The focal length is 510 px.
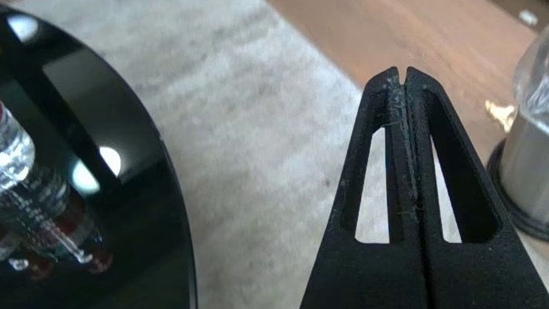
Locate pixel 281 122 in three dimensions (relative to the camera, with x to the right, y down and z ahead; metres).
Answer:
(0.015, -0.065, 1.049)

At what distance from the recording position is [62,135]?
49.6 cm

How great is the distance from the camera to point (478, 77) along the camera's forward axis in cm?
105.5

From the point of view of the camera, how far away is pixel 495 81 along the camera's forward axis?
3.420ft

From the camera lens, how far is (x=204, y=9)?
4.241ft

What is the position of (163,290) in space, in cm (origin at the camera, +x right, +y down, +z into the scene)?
(-7.7, 9.7, 39.3)

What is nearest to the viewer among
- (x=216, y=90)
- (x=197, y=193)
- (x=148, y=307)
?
(x=148, y=307)

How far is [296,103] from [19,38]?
0.585 meters

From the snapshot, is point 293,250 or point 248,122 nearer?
point 293,250

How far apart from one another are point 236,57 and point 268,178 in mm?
342

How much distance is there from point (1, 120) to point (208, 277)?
50.9 centimetres

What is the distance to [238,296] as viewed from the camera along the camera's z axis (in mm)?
855

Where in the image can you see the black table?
(12, 246)

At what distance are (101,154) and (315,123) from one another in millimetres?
608

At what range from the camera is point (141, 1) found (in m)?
1.344

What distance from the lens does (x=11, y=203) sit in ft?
1.513

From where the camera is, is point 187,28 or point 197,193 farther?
point 187,28

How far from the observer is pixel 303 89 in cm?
109.3
